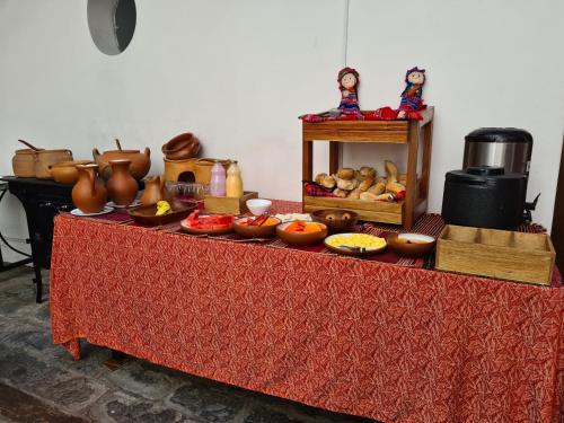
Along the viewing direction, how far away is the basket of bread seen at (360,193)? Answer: 252.0 centimeters
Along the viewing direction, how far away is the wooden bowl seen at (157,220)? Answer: 251.3 centimeters
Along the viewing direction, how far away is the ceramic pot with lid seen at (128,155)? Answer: 313.8 centimeters
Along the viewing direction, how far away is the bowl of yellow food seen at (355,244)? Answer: 218.8 centimeters
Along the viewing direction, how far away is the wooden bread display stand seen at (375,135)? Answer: 234.5 centimeters
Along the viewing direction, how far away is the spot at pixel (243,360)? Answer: 233.4 centimeters
